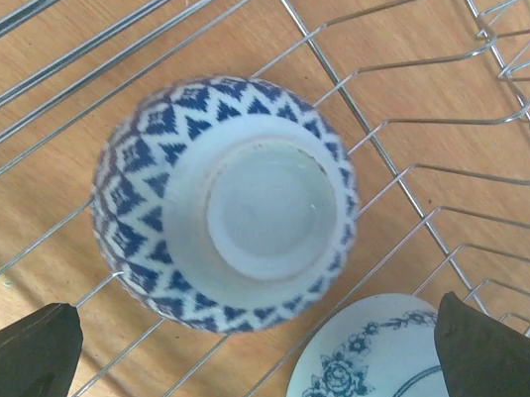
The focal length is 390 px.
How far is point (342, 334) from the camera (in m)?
0.189
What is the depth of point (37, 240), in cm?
17.3
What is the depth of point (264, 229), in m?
0.130
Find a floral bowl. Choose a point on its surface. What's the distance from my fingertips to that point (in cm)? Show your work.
Where the fingertips would meet: at (258, 325), depth ~ 9.5 cm
Floral bowl: at (224, 207), depth ~ 12.5 cm
Ahead = object depth - fingertip depth = 12.5 - 9.5 = 3.0 cm
Right of the fingertips ~ -1.1 cm
Down from the fingertips ~ -2.7 cm
Total distance = sqrt(ahead**2 + right**2 + down**2) = sqrt(3.0**2 + (-1.1)**2 + (-2.7)**2) = 4.2 cm
